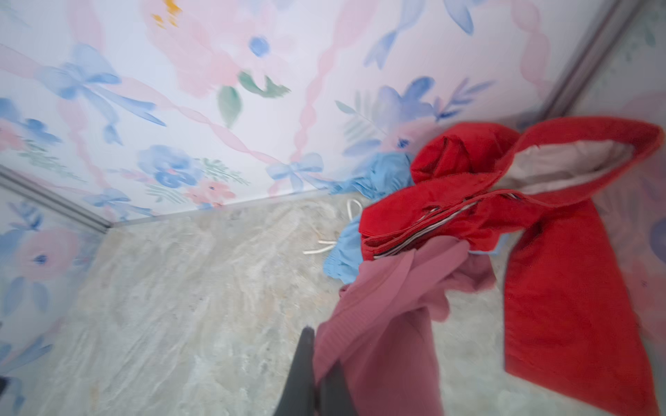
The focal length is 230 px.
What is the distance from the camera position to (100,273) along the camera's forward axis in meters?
0.661

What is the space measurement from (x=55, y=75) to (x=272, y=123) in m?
0.365

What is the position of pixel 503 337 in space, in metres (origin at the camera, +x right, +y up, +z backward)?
(0.299, -0.194, -0.372)

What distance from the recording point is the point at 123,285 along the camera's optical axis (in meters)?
0.619

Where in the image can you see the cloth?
(382, 324)

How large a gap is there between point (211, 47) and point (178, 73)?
7.8 centimetres

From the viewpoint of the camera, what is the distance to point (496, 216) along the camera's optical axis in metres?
0.364

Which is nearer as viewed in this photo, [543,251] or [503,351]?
[503,351]

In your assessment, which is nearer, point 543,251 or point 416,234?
point 416,234

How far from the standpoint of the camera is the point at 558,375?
334mm

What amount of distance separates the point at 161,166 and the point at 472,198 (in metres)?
0.658

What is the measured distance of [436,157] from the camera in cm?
42.4

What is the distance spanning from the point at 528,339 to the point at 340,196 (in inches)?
16.17

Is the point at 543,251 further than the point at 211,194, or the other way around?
the point at 211,194

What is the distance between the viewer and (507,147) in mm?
390

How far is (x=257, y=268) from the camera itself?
0.544 meters

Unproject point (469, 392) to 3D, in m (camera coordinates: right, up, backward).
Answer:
(0.231, -0.261, -0.350)

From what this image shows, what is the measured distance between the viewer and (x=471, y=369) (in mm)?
363
